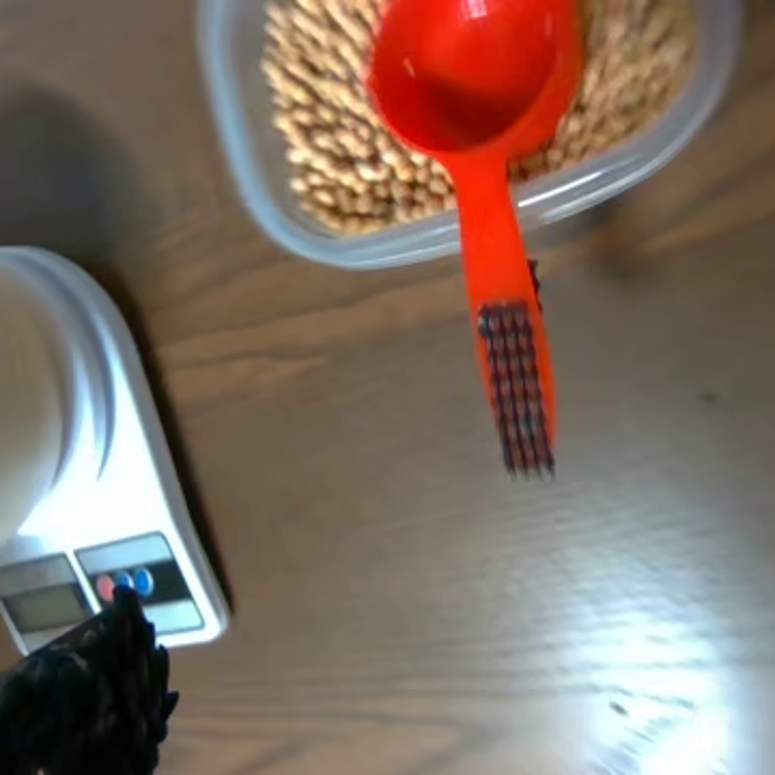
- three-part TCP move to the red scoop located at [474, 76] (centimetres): 0.3 to the left, 6.8 up, 17.1 forward
